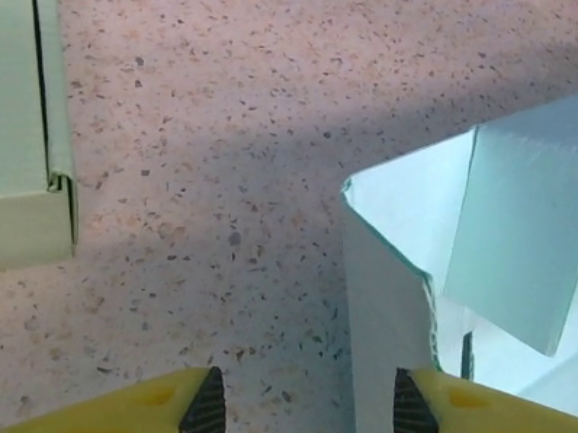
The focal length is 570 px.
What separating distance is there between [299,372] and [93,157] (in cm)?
10.0

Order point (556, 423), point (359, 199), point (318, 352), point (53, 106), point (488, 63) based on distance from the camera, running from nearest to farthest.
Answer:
point (556, 423) → point (359, 199) → point (53, 106) → point (318, 352) → point (488, 63)

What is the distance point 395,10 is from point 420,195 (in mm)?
178

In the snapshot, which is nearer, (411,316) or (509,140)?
(411,316)

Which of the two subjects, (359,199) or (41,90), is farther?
(41,90)

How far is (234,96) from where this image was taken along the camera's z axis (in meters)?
0.23

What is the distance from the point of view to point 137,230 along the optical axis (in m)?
0.19

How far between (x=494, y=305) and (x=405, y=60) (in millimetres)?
156

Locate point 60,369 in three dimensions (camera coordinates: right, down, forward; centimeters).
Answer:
(-6.4, 4.3, 16.0)

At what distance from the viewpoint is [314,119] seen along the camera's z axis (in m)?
0.23

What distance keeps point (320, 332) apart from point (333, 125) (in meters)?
0.09

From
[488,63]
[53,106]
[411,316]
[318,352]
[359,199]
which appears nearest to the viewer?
[411,316]

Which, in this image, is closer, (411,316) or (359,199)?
(411,316)

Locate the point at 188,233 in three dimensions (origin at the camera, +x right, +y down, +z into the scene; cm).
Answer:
(-3.4, 0.5, 19.1)

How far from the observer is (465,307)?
16.4 cm

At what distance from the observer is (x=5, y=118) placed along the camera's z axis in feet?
0.49

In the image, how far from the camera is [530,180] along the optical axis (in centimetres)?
12.7

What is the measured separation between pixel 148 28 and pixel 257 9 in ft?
0.17

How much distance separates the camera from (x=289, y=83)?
236 mm

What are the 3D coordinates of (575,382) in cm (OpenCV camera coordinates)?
(10.2, 5.9, 20.1)

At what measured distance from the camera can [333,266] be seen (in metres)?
0.20

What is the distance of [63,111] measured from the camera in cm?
15.4
